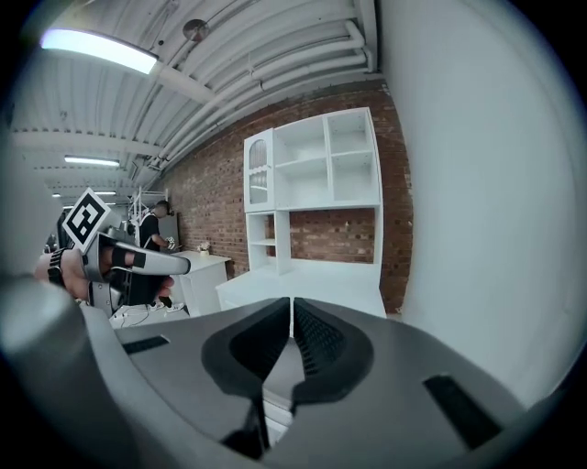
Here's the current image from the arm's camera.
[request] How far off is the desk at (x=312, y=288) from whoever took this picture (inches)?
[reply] It's roughly 32.3 in from the lens.
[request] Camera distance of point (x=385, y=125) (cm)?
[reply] 86.8 cm, roughly.
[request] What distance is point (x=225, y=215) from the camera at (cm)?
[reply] It's roughly 163.1 cm from the lens.
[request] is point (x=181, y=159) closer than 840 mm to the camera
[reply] nope
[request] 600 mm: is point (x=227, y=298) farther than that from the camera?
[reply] yep
